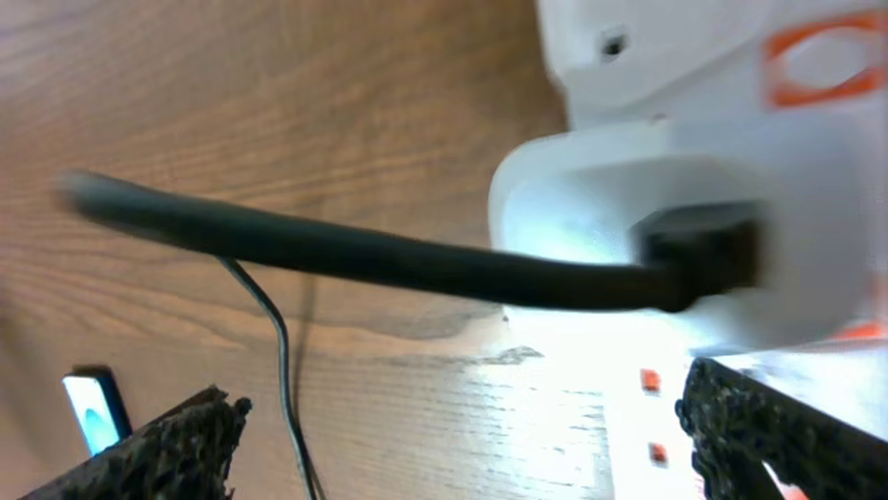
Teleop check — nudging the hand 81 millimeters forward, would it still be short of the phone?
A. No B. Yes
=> B
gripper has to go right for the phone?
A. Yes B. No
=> B
